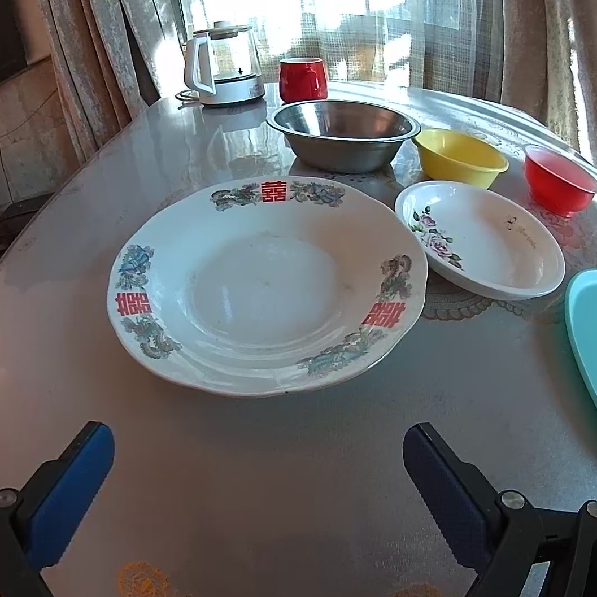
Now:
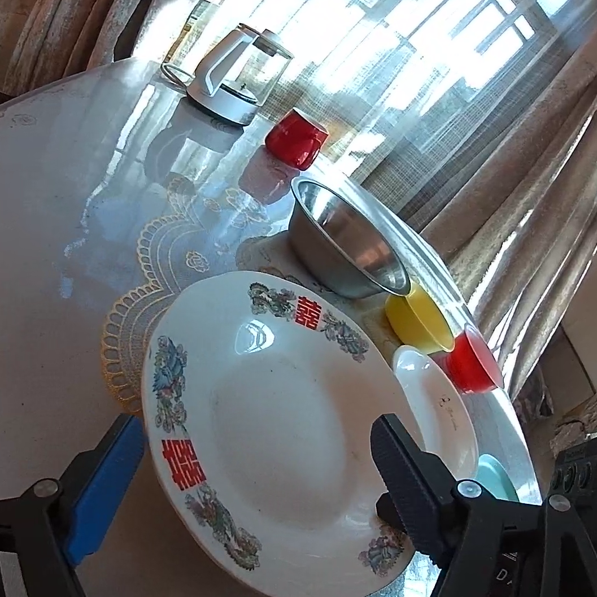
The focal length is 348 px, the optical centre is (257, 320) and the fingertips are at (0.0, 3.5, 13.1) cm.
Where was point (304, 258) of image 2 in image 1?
[312, 162]
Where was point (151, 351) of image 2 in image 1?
[120, 254]
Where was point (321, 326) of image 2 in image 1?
[289, 195]
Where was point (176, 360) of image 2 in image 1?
[143, 255]
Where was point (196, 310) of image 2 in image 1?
[161, 225]
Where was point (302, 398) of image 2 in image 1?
[282, 255]
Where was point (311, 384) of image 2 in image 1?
[294, 243]
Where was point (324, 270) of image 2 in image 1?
[330, 161]
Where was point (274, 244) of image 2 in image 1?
[294, 167]
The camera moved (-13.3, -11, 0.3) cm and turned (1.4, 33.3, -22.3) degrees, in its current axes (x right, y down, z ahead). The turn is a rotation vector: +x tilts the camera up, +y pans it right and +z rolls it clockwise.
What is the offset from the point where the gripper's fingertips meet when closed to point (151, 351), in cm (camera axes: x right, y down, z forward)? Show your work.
Match in image 1: (120, 254)
Lens distortion: small
Without the rotation = (120, 254) rotated by (-1.4, -33.3, 22.3) degrees = (-155, 104)
Parallax in x = -155 - 151 = -306 px
Pixels from centre = -155 - 257 = -412 px
Depth = (focal length × move right - pixels from centre × move ahead) / parallax = (348 × (-13.3) - (-412) × 0.3) / (-306) = (-4628.4 - (-123.6)) / (-306) = -4504.8 / (-306) = 14.7 cm
Right of the camera ≈ -4.7 cm
Down from the camera ≈ 1.3 cm
Offset = (right, down, depth) - fingertips = (-4.7, 1.3, 14.7) - (0.0, 3.5, 13.1) = (-4.7, -2.2, 1.6) cm
If I closed now, would that point be between the fingertips? no
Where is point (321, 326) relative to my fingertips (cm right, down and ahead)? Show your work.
Match in image 1: (289, 195)
Lens distortion: small
Without the rotation = (289, 195) rotated by (-1.4, -33.3, 22.3) degrees = (129, 176)
Parallax in x = 129 - 321 = -192 px
Pixels from centre = 129 - 257 = -128 px
Depth = (focal length × move right - pixels from centre × move ahead) / parallax = (348 × (-13.3) - (-128) × 0.3) / (-192) = (-4628.4 - (-38.4)) / (-192) = -4590 / (-192) = 23.9 cm
Right of the camera = (x - centre x) × depth / focal length = (321 - 257) × 23.9 / 348 = 4.4 cm
Down from the camera = (y - centre y) × depth / focal length = (326 - 320) × 23.9 / 348 = 0.4 cm
Offset = (right, down, depth) - fingertips = (4.4, 0.4, 23.9) - (0.0, 3.5, 13.1) = (4.4, -3.1, 10.8) cm
If I closed now, would that point be between the fingertips? no
